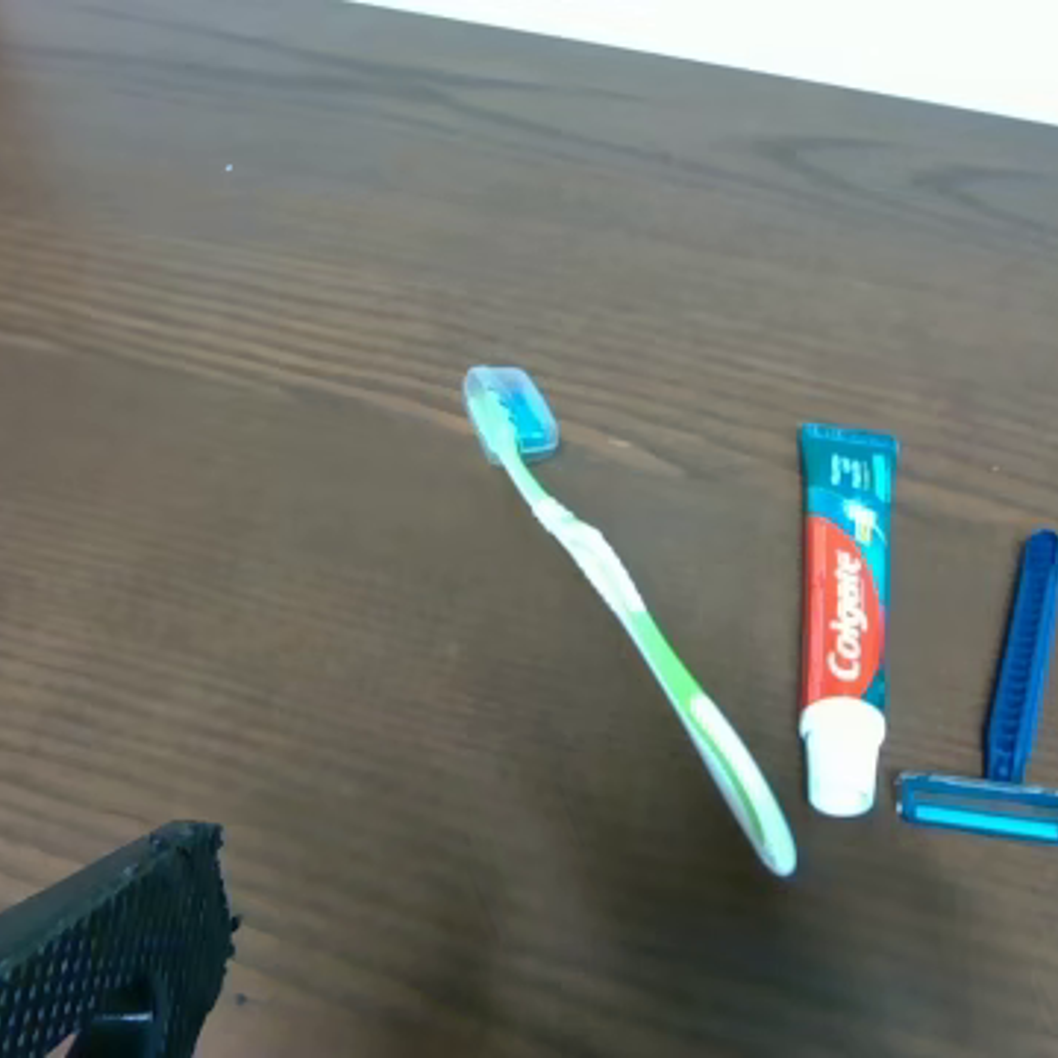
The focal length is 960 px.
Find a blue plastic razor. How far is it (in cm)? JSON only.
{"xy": [991, 806], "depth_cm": 24.2}
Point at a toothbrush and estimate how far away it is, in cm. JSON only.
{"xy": [509, 409], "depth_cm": 31.8}
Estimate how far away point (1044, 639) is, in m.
0.28
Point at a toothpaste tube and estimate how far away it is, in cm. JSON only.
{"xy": [847, 456], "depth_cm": 31.7}
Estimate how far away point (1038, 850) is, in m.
0.24
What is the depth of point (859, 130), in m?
0.52
